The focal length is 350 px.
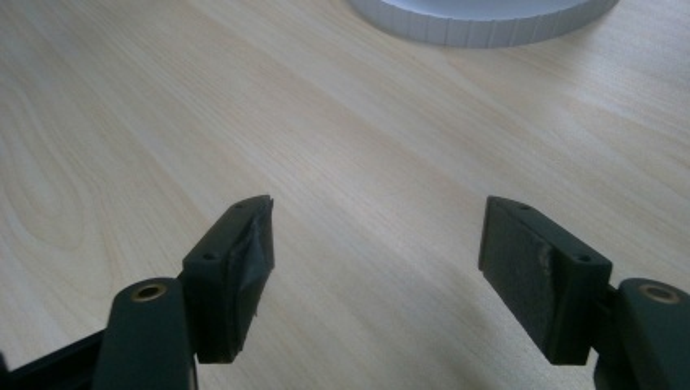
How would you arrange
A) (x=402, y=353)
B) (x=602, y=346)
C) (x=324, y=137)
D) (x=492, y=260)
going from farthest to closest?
(x=324, y=137) > (x=402, y=353) > (x=492, y=260) > (x=602, y=346)

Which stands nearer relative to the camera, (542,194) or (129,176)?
(542,194)

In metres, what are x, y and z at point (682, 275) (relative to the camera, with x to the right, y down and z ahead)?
(0.116, 0.027, 0.120)

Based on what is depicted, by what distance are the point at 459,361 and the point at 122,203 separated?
15.9 centimetres

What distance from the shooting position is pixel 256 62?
0.196 metres

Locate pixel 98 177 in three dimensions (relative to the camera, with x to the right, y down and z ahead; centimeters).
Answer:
(-12.1, -0.9, 17.3)

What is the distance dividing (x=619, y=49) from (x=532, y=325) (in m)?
0.160

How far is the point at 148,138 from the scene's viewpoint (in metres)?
0.181

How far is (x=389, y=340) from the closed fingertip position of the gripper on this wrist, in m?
0.044

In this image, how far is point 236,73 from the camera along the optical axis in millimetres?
194

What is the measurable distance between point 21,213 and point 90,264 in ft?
0.173

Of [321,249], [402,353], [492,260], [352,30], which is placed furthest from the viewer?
[352,30]

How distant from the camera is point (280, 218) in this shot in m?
0.150

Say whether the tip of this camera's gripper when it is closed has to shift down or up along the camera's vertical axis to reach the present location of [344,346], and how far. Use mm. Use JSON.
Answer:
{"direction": "down", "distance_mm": 45}

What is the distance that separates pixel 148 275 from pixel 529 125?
0.175 metres

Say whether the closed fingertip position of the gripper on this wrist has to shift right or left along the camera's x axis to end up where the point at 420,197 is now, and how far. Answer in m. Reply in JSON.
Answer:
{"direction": "right", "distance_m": 0.023}

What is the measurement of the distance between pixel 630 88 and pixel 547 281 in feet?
0.448

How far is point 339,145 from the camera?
0.163 meters

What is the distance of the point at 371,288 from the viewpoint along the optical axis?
132 millimetres

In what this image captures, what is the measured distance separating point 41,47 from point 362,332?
26.9cm

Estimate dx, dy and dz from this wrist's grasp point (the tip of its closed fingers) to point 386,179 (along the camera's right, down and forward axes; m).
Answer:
(0.009, -0.015, 0.039)

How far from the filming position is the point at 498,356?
0.382ft

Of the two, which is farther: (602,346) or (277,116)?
(277,116)

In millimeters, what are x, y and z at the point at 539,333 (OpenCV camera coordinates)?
(43, 30, 77)

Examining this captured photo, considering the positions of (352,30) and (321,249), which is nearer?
(321,249)

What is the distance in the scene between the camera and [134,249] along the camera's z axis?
0.502ft

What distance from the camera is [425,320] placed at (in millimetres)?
124
